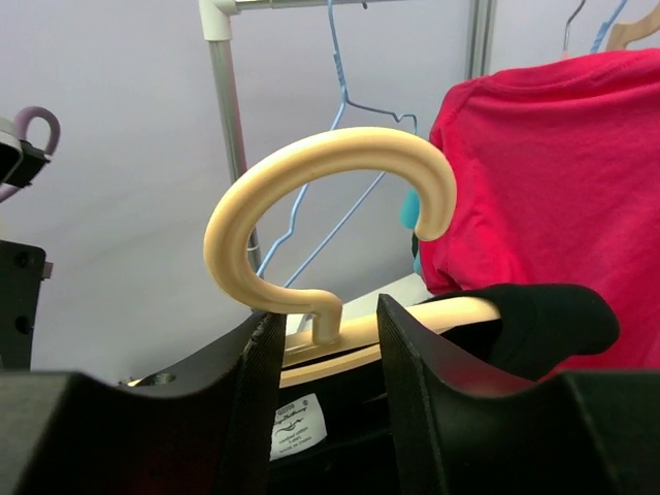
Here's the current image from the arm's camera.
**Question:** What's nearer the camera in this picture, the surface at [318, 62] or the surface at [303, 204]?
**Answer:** The surface at [318, 62].

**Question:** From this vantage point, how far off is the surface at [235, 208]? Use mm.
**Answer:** About 90 millimetres.

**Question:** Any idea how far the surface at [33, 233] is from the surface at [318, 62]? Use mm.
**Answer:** About 438 millimetres.

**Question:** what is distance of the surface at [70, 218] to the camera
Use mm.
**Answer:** About 506 millimetres.

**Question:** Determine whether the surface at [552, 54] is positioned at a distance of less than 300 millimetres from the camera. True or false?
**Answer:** False.

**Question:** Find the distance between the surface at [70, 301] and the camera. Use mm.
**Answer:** About 554 millimetres.

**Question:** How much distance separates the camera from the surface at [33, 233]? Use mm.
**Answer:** About 494 millimetres.

